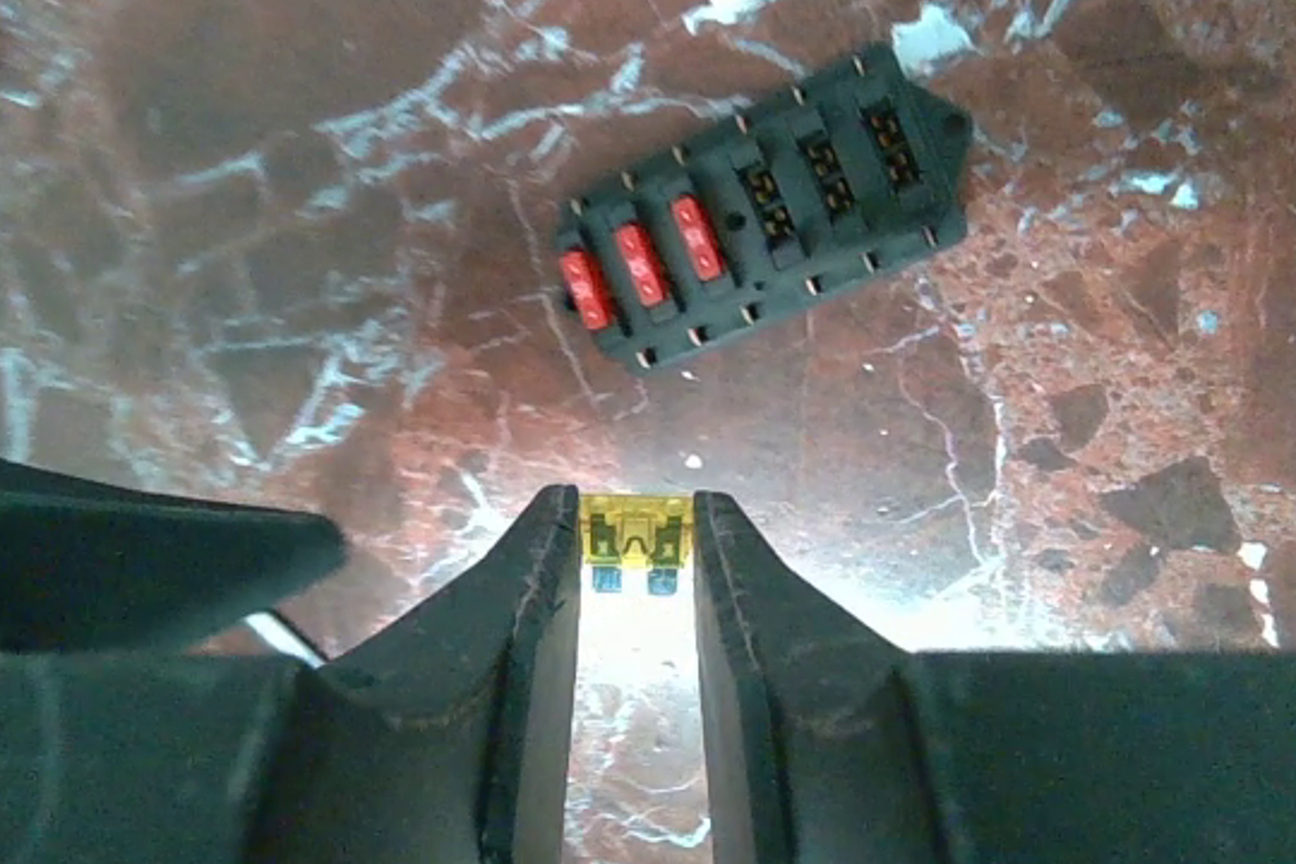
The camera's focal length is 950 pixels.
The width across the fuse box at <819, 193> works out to 4.9 cm.
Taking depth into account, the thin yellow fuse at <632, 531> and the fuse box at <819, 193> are 10.7 cm apart.
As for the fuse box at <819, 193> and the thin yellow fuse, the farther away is the fuse box.
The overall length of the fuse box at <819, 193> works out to 10.5 cm.
